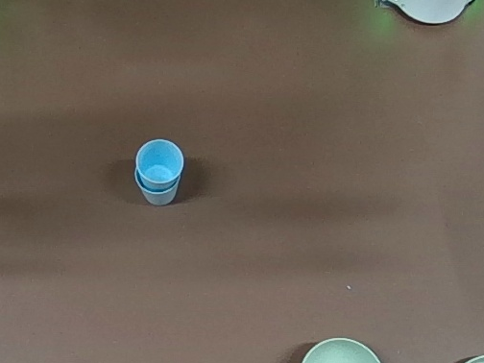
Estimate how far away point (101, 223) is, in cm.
112.8
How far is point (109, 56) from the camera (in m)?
1.239
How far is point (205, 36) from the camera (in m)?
1.246
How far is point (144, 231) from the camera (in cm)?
112.1
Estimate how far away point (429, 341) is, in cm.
104.1
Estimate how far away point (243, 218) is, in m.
1.123
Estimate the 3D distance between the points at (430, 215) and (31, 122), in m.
0.751
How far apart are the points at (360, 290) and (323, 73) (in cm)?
43.2
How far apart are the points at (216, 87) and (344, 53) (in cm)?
26.3
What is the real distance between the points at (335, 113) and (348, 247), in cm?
26.4
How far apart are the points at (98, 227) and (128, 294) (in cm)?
13.5
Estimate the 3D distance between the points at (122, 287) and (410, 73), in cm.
69.0
